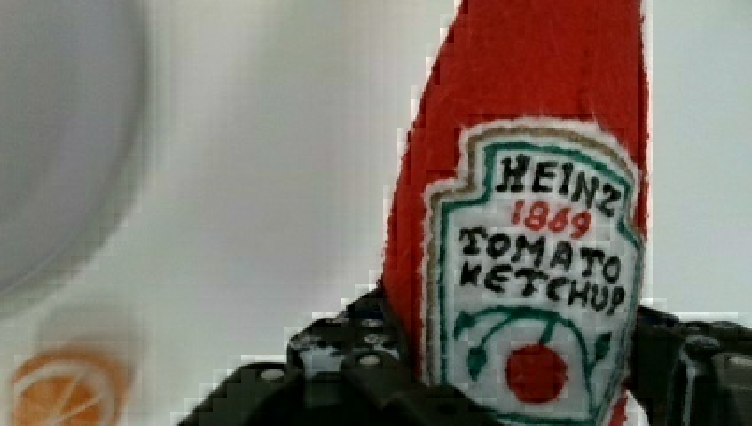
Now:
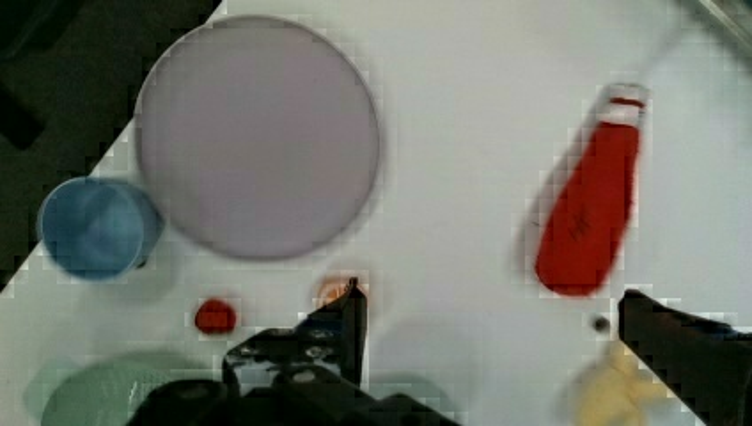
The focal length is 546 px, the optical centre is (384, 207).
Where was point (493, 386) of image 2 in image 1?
out of view
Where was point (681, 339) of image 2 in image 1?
on the gripper
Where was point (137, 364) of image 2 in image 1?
out of view
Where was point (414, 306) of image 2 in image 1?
out of view
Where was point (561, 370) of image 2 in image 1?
out of view
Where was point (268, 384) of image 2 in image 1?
on the gripper
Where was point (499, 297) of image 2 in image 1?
out of view
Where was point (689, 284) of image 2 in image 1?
out of view
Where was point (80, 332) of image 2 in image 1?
out of view
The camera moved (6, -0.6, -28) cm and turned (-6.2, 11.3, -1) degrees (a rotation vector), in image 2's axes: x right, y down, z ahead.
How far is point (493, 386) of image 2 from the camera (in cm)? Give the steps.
Match in image 1: out of view, so can't triangulate
Depth ≈ 51.7 cm
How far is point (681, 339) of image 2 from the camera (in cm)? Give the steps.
Match in image 1: it moves with the camera, so can't triangulate
Depth ≈ 13.8 cm
